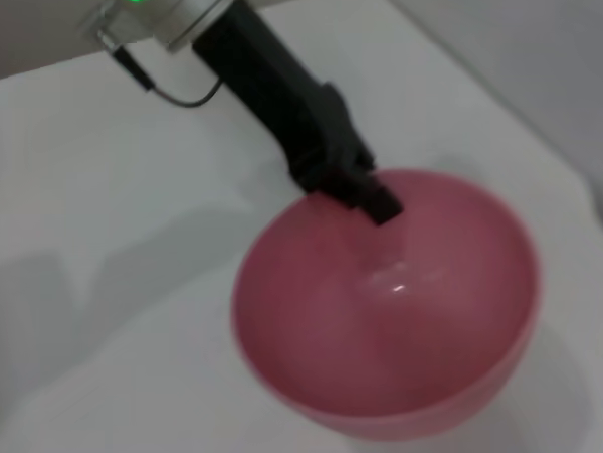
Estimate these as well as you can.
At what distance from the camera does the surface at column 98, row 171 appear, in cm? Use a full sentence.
Relative to the camera, the surface at column 98, row 171 sits at a depth of 56 cm.
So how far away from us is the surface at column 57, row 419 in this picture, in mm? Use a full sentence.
From the viewpoint of this photo, the surface at column 57, row 419 is 401 mm away.
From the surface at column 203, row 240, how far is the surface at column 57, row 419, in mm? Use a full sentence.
The distance of the surface at column 203, row 240 from the surface at column 57, row 419 is about 166 mm.
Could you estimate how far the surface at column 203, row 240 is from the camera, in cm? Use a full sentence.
The z-distance from the camera to the surface at column 203, row 240 is 49 cm.
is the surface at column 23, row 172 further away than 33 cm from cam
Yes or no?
yes
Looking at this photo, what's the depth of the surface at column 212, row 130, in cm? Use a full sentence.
From where the picture was taken, the surface at column 212, row 130 is about 58 cm away.
